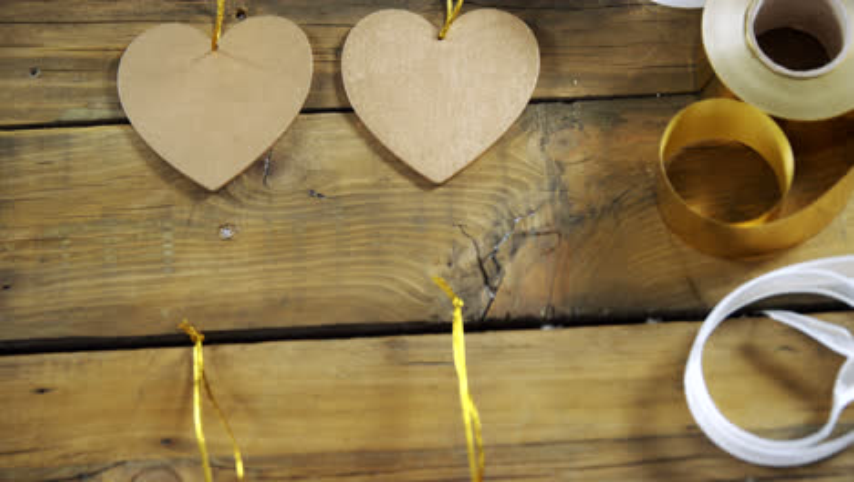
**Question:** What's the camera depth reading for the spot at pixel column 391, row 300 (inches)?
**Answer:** 20.0

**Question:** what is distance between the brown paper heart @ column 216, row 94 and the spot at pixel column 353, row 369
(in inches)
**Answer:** 5.0

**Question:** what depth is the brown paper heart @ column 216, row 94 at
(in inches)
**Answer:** 20.6

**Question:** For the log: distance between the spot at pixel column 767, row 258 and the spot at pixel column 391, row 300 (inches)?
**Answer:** 6.0

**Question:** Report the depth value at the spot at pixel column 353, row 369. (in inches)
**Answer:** 19.7

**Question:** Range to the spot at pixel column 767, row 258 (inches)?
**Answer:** 20.1

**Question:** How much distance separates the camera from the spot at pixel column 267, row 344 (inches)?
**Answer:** 19.8

